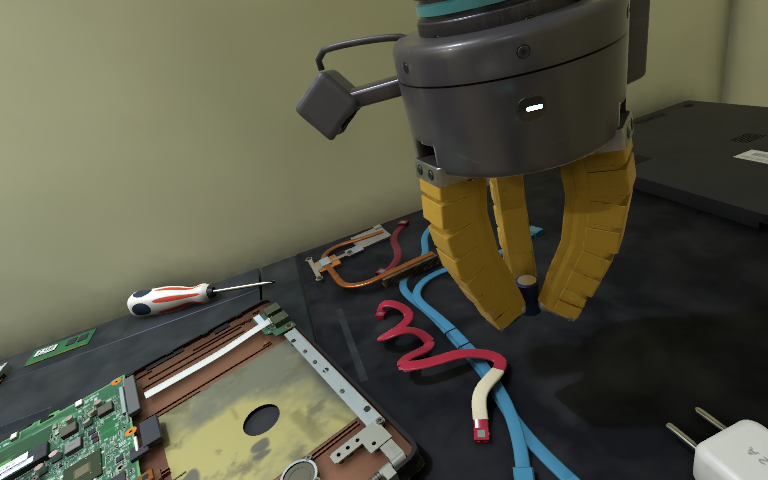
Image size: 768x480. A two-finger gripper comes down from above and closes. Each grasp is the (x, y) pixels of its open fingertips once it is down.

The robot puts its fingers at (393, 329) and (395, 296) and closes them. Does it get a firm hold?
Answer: Yes

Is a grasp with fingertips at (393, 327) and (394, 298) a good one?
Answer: Yes

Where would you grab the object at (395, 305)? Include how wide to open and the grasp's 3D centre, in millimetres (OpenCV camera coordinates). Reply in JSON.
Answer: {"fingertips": [[391, 332], [393, 294]], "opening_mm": 55, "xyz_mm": [8, 65, 380]}

